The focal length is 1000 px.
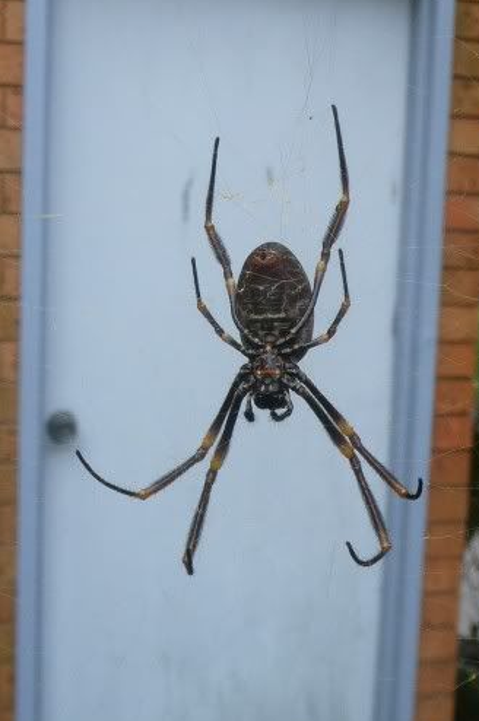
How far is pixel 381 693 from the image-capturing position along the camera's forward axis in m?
1.95

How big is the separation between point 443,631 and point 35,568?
31.0 inches

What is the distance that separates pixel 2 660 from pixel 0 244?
73 centimetres

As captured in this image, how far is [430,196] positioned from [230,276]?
1.44 ft

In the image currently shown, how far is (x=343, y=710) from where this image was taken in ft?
6.41

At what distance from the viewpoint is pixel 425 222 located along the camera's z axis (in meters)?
1.67

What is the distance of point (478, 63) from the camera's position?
1641 millimetres

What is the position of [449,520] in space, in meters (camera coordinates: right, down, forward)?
(0.39, 0.30, 1.88)

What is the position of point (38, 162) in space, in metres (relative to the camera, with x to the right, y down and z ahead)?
(-0.30, -0.30, 1.51)

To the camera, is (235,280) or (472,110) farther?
(472,110)

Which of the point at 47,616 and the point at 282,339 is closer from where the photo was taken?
the point at 282,339

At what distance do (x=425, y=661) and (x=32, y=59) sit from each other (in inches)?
51.1

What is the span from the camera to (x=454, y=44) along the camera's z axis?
1.62 metres

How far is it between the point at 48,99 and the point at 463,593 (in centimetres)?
137

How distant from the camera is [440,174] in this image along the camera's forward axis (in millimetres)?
1649

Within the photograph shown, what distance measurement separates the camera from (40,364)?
164cm

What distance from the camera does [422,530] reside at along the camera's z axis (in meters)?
1.85

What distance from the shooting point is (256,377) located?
148 centimetres

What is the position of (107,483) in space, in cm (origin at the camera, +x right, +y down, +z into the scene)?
(-22, 20, 166)

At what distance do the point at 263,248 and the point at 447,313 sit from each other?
56 centimetres
